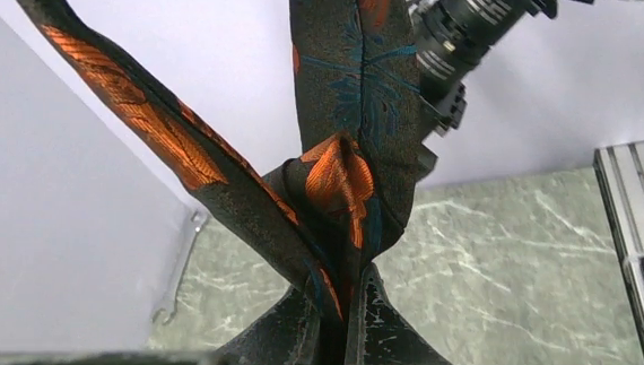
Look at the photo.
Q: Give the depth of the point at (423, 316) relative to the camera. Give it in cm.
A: Roughly 64 cm.
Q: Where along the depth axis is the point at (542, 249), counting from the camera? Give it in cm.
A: Roughly 64 cm.
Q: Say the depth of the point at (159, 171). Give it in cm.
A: Its depth is about 87 cm.
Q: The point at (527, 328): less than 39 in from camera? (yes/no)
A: Yes.
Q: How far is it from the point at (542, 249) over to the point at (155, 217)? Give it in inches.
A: The distance is about 24 in.
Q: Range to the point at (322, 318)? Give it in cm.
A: The point at (322, 318) sits about 10 cm away.
